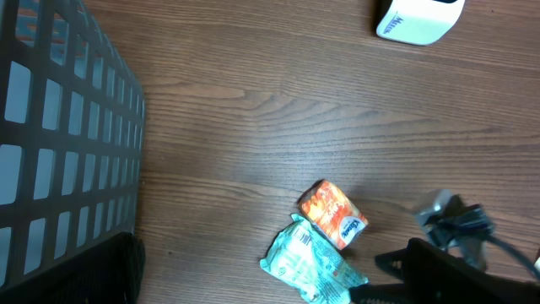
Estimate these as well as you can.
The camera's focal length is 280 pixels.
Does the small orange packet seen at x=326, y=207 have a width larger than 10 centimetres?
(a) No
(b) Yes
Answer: (a)
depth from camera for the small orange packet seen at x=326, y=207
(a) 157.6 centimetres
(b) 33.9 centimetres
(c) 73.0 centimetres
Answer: (b)
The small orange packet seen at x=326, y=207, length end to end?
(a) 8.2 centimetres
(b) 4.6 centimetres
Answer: (a)
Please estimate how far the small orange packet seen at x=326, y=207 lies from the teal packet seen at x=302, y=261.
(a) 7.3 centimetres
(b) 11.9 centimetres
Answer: (a)
